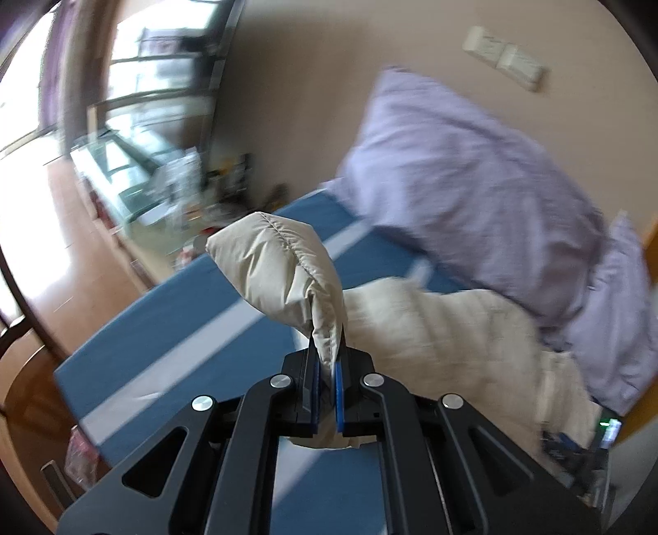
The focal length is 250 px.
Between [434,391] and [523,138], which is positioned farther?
[523,138]

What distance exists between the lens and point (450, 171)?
367mm

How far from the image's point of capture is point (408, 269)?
0.40 m

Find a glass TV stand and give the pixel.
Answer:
[123,165]

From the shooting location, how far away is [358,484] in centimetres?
16.1

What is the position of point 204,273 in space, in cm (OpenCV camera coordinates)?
(-14.3, 0.6, 26.6)

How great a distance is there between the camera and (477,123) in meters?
0.34

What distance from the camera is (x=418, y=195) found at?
39.0 centimetres

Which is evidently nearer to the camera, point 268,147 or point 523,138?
point 523,138

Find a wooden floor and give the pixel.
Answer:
(41, 198)

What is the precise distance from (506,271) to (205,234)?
66.8cm

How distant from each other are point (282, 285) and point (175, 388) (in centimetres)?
16.1

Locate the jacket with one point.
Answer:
(444, 329)

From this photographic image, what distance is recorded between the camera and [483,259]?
0.39 m

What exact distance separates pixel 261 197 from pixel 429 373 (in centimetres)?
74.6

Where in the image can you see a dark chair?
(41, 392)

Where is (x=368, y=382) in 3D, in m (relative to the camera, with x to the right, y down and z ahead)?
(0.013, 0.037, 0.076)

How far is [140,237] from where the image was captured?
0.62 m

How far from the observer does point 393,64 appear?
1.389ft

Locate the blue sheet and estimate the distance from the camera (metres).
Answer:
(198, 329), 0.219 metres

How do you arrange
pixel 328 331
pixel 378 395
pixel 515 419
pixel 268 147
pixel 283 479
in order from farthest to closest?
pixel 268 147 → pixel 515 419 → pixel 283 479 → pixel 328 331 → pixel 378 395

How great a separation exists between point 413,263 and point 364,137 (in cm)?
27.4
